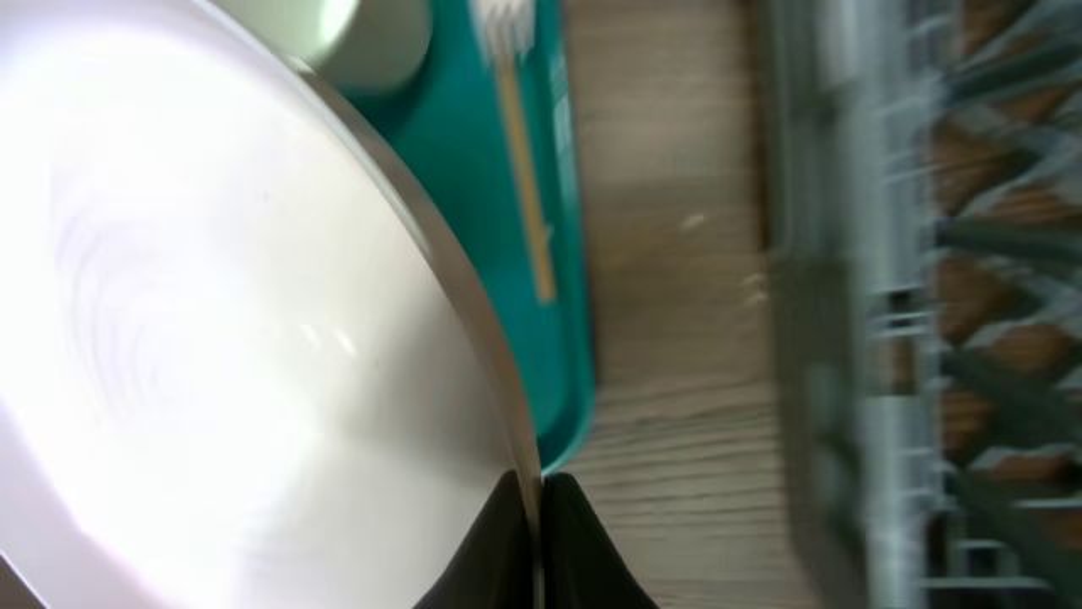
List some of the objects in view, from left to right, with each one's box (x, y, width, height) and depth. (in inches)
1. teal tray: [343, 0, 252, 472]; 10.1 in
2. gray dish rack: [759, 0, 323, 609]; 9.2 in

